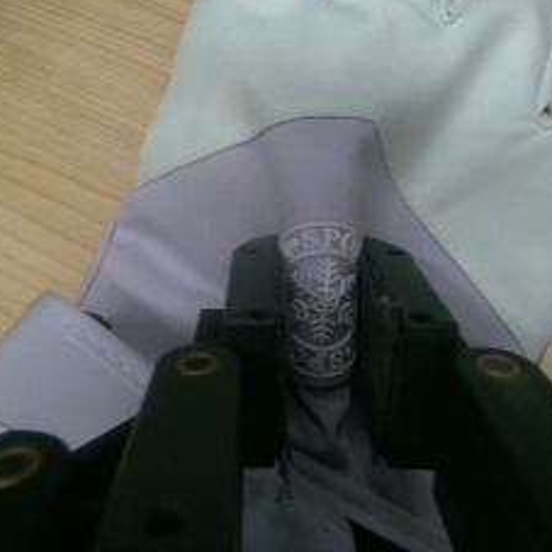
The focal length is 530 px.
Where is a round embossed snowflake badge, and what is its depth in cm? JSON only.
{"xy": [319, 244], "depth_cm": 9.4}
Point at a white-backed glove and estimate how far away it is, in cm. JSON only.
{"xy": [417, 105], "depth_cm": 12.1}
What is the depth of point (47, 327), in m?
0.092
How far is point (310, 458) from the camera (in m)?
0.089
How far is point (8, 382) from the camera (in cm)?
8.8
